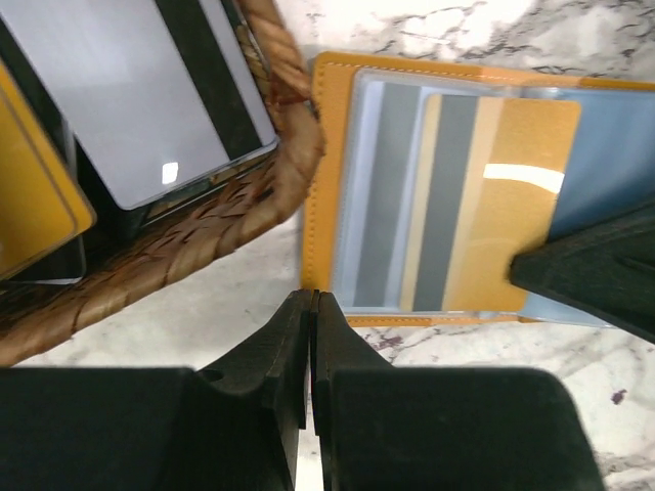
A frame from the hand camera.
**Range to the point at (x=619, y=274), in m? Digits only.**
0.140

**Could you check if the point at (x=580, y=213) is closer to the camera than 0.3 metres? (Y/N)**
Y

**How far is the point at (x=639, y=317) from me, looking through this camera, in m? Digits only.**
0.141

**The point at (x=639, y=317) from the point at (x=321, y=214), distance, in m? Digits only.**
0.119

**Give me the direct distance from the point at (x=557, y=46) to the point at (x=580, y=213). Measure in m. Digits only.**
0.063

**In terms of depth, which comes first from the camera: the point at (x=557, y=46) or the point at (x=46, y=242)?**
point at (x=46, y=242)

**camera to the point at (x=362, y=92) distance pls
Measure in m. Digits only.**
0.132

